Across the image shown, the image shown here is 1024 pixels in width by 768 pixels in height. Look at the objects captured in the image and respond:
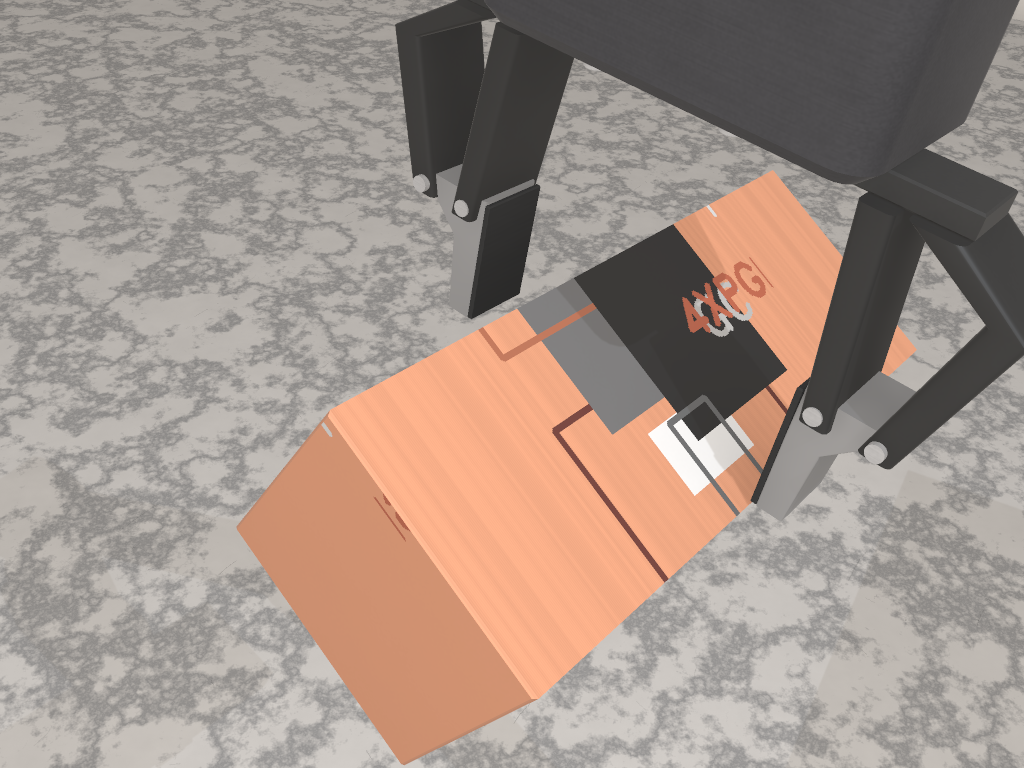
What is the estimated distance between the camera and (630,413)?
25.9cm

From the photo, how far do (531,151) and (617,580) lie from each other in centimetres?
11.5

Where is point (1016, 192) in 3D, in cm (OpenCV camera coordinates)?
(9.7, -3.7, 21.1)

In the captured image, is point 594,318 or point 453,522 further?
point 594,318

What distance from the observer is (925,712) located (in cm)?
117.2

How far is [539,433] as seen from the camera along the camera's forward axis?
0.794 feet

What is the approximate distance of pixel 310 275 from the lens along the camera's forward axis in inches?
71.76

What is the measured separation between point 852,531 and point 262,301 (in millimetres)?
959

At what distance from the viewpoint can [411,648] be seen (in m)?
0.233

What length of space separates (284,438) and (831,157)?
1344mm

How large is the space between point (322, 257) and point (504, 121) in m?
1.644

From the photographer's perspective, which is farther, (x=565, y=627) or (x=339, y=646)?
(x=339, y=646)

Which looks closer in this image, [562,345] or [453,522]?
[453,522]

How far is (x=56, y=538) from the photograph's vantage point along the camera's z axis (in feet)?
4.319

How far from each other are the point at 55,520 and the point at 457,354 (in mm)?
1239

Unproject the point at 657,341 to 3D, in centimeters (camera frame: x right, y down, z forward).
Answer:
(3.6, -1.1, 27.5)

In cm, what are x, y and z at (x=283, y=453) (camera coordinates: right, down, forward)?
(-30.4, 9.2, 146.0)

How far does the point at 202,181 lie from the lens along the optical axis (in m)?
2.075

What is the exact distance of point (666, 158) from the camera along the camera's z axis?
2252 mm

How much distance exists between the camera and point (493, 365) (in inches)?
9.64

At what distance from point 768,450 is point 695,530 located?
0.123 ft
